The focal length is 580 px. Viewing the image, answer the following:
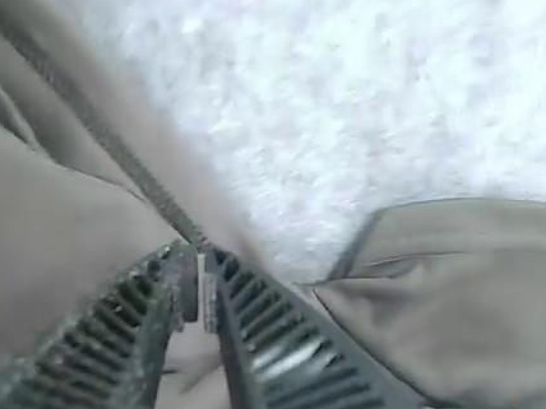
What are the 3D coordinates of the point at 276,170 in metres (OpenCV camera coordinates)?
(0.001, -0.011, 0.180)

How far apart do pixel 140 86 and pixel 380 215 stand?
0.286 feet

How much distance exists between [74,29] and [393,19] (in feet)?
0.30

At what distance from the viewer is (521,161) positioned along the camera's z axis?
194 millimetres

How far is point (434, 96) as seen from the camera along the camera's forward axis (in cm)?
18.0

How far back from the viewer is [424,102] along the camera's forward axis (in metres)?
0.18

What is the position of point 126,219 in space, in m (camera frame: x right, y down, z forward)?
(-0.043, 0.005, 0.168)

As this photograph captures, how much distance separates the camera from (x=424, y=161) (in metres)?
0.19

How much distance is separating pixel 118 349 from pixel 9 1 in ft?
0.33

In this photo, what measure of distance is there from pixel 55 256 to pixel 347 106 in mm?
98

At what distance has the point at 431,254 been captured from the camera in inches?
7.79

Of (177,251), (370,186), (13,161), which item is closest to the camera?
(177,251)

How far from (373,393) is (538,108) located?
0.13m

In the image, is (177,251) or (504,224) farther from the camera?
(504,224)

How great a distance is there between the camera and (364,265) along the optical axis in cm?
19.7

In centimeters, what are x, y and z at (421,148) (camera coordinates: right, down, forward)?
(4.7, -1.8, 18.6)

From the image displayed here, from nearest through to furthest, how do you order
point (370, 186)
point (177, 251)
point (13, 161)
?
point (177, 251) → point (13, 161) → point (370, 186)

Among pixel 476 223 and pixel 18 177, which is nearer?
pixel 18 177

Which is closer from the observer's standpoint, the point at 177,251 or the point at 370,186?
the point at 177,251

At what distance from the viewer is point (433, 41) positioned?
173mm

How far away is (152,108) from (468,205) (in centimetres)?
10.7

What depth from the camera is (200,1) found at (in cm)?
15.8

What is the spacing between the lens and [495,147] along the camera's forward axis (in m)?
0.19
